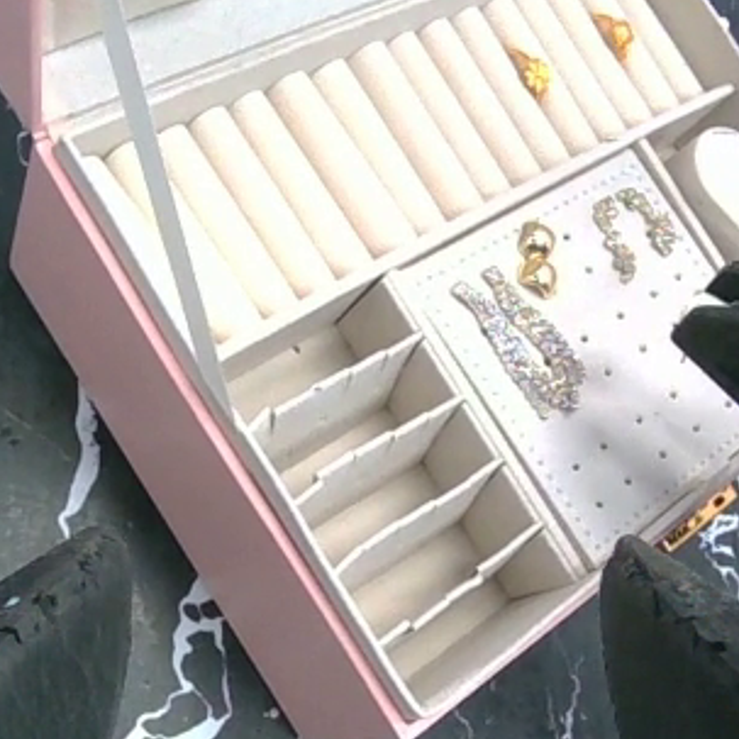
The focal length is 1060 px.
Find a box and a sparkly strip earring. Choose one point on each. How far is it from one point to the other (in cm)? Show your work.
Box: at (423, 30), depth ≈ 32.0 cm
Sparkly strip earring: at (637, 203), depth ≈ 32.6 cm
Difference in the image plane ≈ 8.4 cm
Depth difference = 32.6 - 32.0 = 0.6 cm
Total distance = √(difference in the image plane² + depth difference²) = √(8.4² + 0.6²) = 8.4 cm
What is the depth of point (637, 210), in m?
0.327
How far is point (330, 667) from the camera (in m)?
0.266
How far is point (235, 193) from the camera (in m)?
0.283
